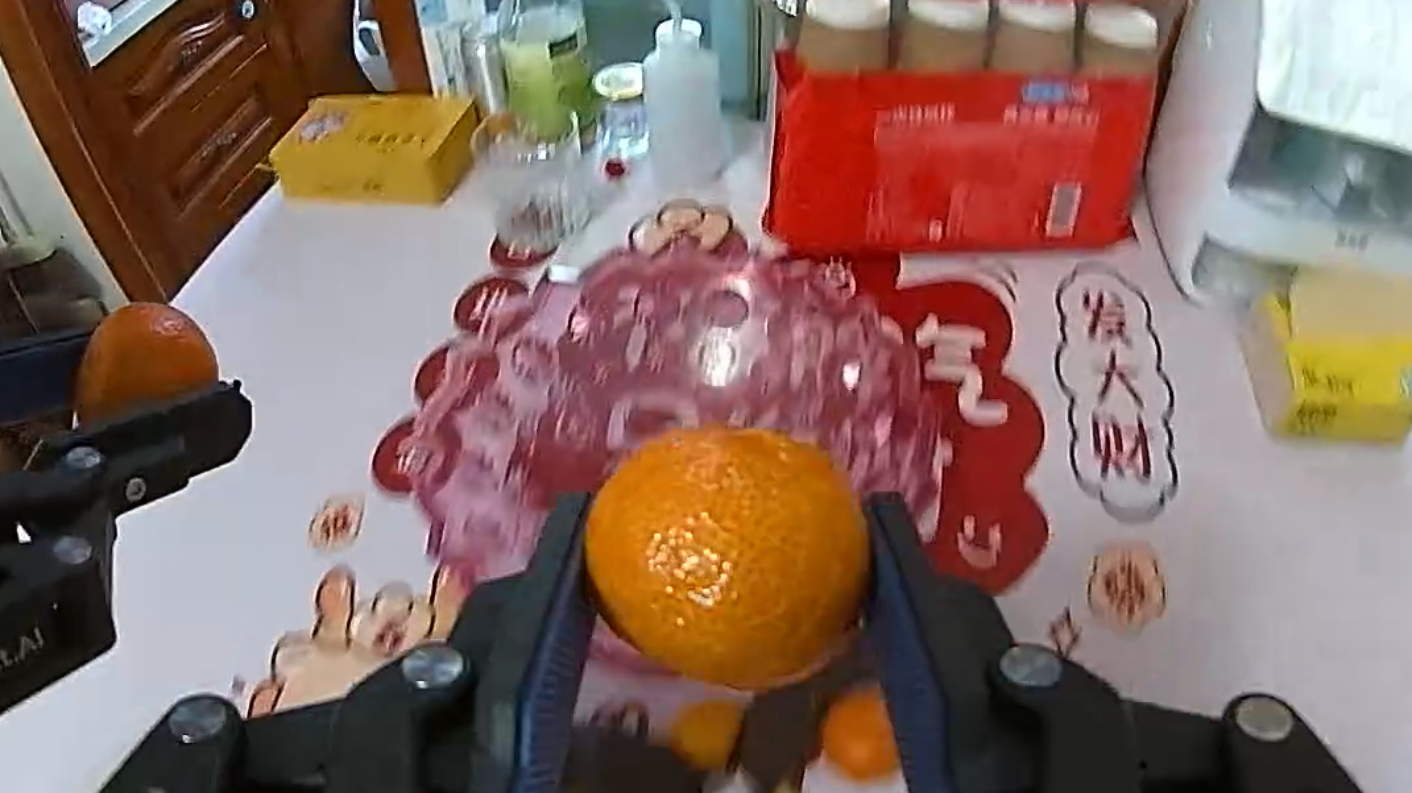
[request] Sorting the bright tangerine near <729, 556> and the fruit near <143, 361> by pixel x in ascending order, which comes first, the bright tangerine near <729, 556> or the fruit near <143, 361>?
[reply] the fruit
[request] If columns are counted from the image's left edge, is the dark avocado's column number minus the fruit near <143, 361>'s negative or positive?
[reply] positive
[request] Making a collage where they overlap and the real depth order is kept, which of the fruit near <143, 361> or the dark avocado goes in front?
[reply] the fruit
